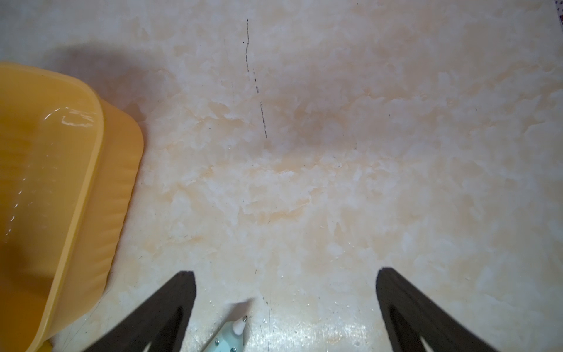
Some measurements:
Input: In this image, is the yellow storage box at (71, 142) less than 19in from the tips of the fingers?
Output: yes
